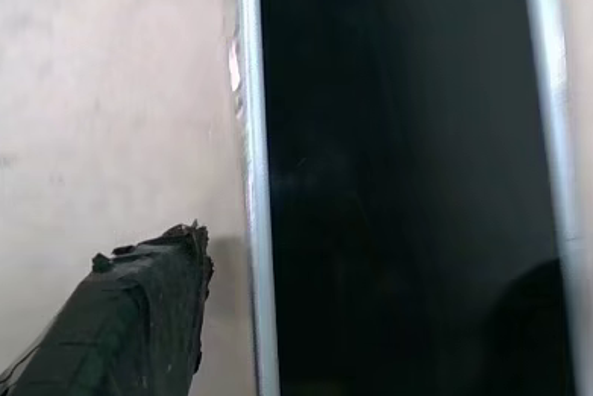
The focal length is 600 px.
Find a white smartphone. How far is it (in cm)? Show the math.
Pixel: (455, 15)
Endpoints: (248, 227), (574, 211)
Size in pixels = sqrt((574 - 248)^2 + (227 - 211)^2) = 326 px
Physical size: about 6.1 cm
Distance = focal length * physical size / size in pixels = 600 * 6.1 / 326 = 11.2 cm
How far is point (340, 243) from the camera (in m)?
0.100
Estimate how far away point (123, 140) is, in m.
0.106
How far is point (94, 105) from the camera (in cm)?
10.6
